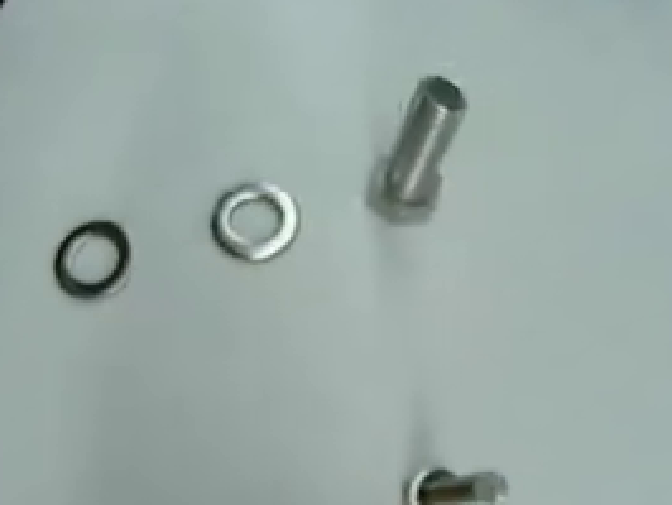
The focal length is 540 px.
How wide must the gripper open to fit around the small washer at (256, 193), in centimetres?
3.4 cm
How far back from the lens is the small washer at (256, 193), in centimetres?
21.6 cm
